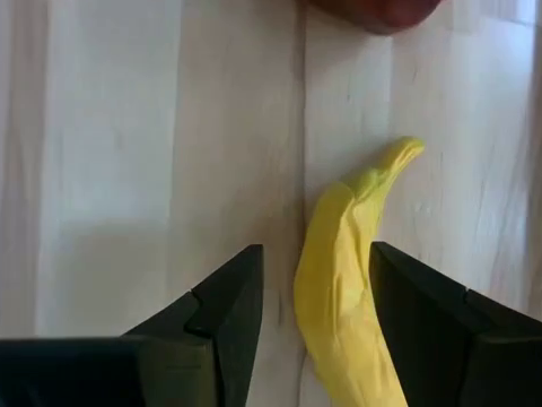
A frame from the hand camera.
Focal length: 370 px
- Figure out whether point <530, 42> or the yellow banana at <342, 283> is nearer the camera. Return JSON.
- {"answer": "yellow banana at <342, 283>"}
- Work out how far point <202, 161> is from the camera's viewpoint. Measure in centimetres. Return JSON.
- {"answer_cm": 14.1}
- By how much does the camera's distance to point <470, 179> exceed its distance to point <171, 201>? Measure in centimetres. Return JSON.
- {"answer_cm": 2.3}
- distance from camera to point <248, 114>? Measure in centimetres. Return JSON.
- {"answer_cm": 14.4}
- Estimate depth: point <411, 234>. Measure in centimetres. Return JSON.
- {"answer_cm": 15.8}
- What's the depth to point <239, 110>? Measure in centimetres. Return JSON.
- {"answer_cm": 14.3}
